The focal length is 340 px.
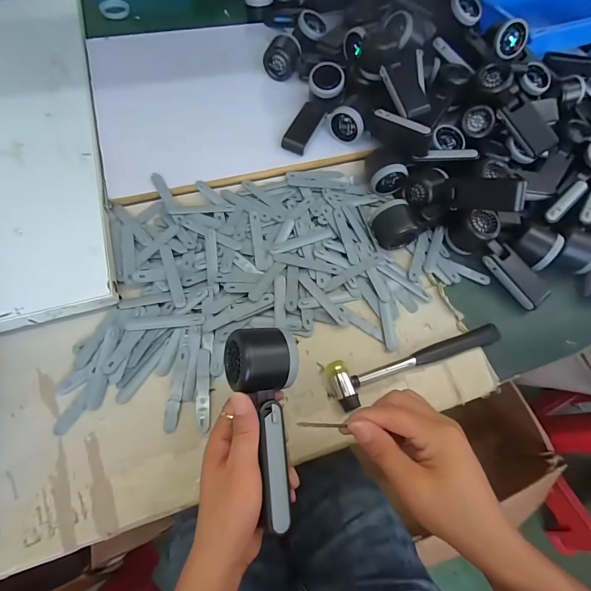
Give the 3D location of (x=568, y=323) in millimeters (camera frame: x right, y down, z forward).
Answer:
(378, 39, 470)

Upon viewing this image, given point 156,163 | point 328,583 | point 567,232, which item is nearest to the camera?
point 328,583

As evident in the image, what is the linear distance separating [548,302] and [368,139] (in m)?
0.364

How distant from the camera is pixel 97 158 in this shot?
506 mm

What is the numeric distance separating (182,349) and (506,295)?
0.451 meters

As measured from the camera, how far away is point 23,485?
351 millimetres

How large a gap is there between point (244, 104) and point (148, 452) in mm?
586

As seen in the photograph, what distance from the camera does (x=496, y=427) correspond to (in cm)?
97.9

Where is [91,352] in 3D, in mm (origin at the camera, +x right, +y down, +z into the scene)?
(-243, 68, 405)

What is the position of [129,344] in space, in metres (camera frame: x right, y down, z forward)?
(-0.202, 0.060, 0.413)

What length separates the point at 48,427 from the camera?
374 mm

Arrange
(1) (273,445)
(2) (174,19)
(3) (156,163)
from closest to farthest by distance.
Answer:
(1) (273,445) < (3) (156,163) < (2) (174,19)

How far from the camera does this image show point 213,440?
29.7cm

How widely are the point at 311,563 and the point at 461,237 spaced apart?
0.510 m

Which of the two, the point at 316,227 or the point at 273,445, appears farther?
the point at 316,227

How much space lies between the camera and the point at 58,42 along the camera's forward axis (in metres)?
0.595

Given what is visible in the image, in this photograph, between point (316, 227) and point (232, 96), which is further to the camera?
point (232, 96)

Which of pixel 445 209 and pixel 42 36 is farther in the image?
pixel 42 36

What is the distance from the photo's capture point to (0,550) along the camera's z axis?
0.327m

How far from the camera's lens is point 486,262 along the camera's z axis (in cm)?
49.1

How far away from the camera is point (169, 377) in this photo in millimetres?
406

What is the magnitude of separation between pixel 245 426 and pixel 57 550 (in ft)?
0.803

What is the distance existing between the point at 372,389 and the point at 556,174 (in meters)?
0.492
